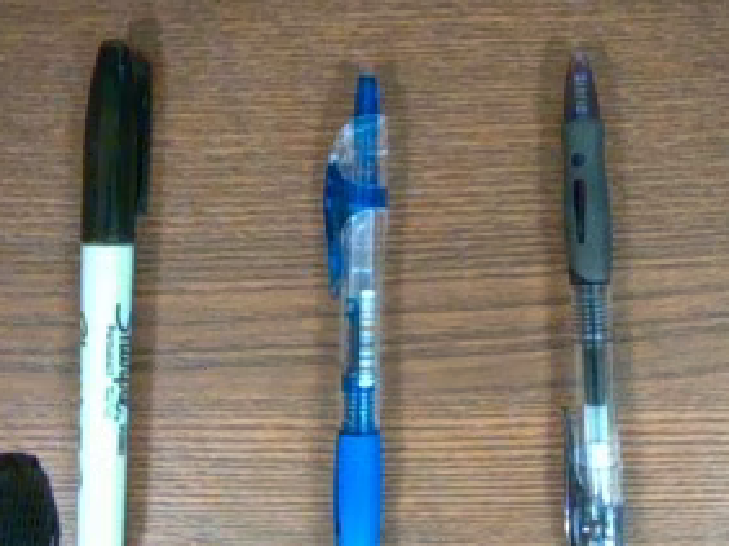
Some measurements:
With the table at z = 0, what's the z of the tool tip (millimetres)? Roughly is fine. 120 mm
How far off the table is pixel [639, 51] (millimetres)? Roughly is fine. 0 mm
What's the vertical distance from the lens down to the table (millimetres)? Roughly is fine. 216 mm
